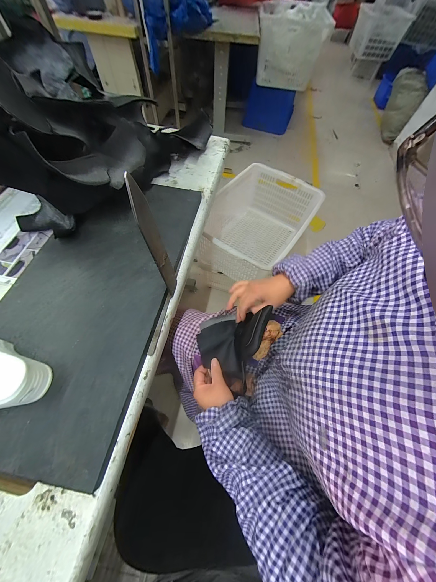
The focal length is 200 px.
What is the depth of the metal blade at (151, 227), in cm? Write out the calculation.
Edges: (126, 172), (173, 294)
Physical span ≈ 20.1 cm
Span in pixels = √((173 - 126)² + (294 - 172)²) = 131 px
Distance = focal length × physical span / span in pixels = 200 × 20.1 / 131 = 30.7 cm
